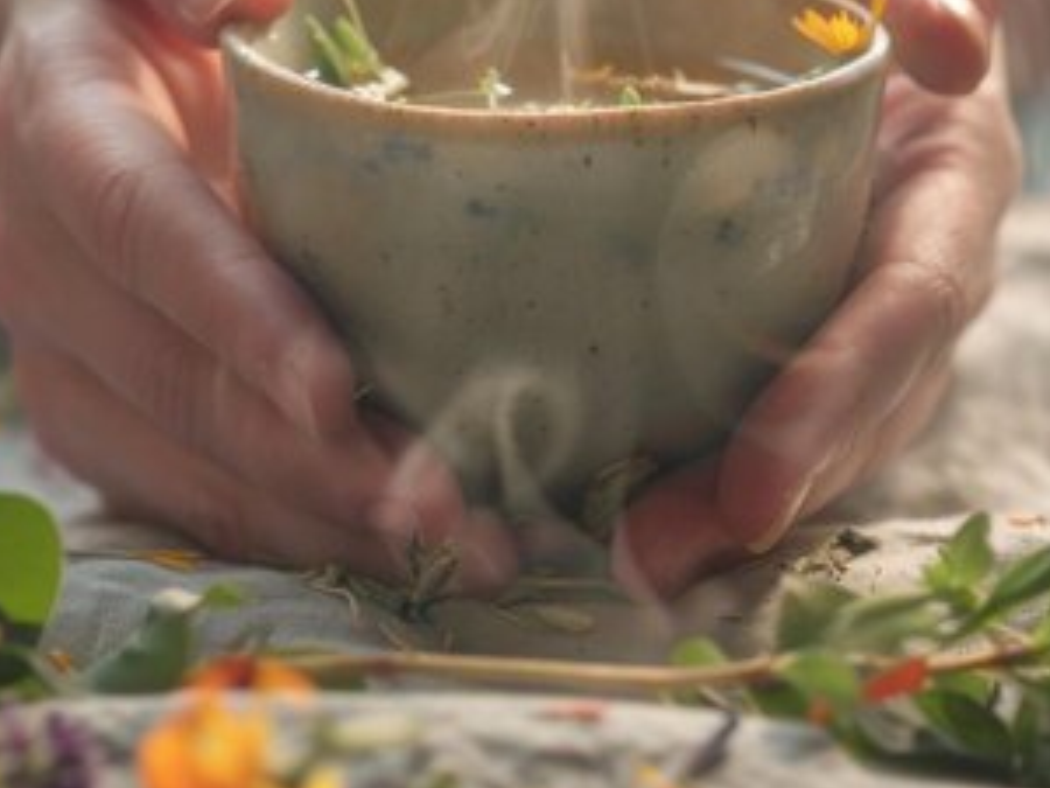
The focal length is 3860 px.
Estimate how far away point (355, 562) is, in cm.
70.7
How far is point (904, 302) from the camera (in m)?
0.703
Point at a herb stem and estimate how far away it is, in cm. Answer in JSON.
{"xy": [617, 667], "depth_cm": 64.7}
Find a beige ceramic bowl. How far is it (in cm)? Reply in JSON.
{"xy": [561, 208], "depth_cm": 64.2}
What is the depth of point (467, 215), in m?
0.646
